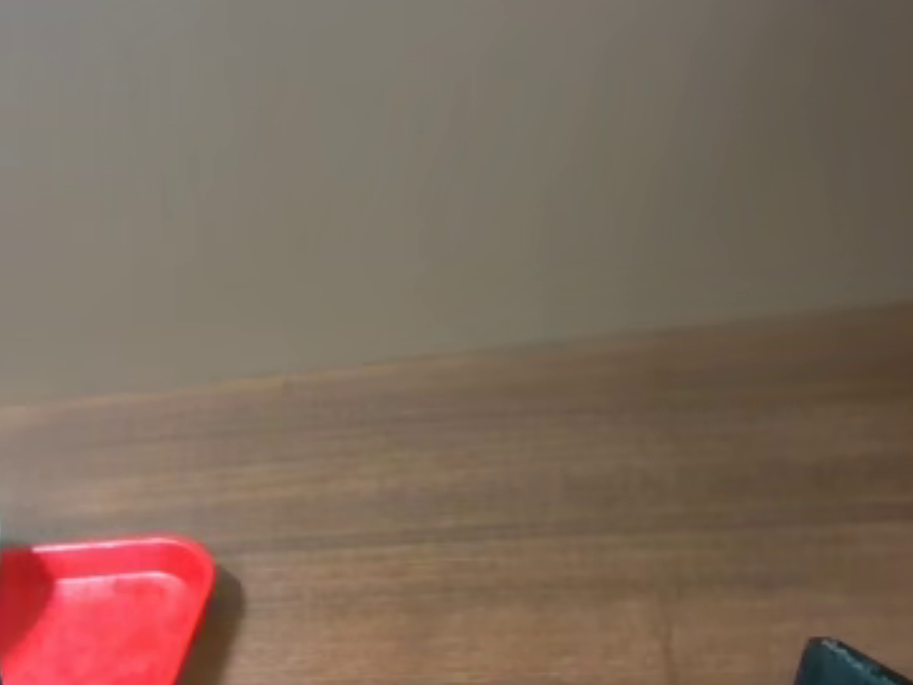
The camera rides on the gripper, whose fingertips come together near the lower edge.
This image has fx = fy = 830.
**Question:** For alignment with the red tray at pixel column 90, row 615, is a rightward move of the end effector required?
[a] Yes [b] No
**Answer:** b

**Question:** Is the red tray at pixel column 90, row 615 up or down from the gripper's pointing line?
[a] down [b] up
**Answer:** a

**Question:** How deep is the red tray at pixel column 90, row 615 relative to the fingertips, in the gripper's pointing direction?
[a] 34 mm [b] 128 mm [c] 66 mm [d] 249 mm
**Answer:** d

